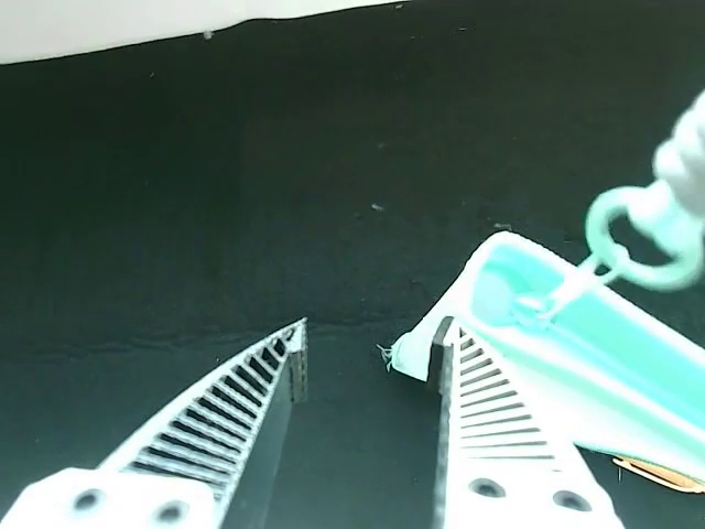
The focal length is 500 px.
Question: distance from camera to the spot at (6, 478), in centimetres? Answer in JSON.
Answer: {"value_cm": 35.9}

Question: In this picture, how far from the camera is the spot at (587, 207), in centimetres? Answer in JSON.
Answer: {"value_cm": 37.9}

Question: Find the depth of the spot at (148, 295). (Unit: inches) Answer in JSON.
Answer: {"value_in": 16.0}

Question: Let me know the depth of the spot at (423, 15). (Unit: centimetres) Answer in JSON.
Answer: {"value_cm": 47.5}

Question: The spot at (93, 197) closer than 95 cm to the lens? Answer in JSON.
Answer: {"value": true}

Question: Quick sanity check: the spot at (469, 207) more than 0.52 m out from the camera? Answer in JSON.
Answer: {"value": false}

